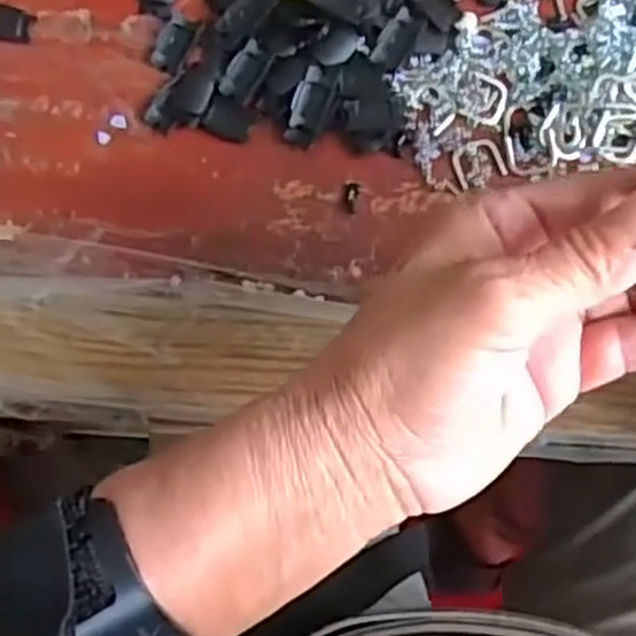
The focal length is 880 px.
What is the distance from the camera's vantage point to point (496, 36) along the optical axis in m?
0.346

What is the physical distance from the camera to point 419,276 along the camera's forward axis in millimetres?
215

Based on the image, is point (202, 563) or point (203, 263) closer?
point (202, 563)

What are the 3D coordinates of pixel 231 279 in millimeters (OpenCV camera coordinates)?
(-32, -14, 334)

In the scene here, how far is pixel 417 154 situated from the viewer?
13.37 inches

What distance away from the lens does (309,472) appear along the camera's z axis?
0.213 meters

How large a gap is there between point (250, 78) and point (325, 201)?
0.182ft

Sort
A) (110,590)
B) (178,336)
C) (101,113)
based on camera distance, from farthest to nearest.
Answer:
1. (101,113)
2. (178,336)
3. (110,590)

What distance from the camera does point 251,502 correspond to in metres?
0.214

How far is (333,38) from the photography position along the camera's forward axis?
0.341 metres

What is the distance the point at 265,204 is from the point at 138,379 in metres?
0.083

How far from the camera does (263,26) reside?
1.130 feet

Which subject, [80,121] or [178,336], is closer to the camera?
[178,336]

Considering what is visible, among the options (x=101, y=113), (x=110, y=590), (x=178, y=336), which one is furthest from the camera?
(x=101, y=113)

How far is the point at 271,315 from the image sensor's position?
0.316m

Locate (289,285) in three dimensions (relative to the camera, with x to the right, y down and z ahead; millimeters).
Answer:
(-10, -12, 334)

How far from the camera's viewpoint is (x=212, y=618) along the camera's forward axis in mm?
220

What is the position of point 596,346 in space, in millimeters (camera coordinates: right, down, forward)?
(80, 8, 246)

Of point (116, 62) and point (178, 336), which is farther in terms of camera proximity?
point (116, 62)

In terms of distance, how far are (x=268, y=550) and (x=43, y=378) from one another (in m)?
0.134

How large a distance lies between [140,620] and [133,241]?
167mm

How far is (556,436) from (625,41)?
0.509 ft
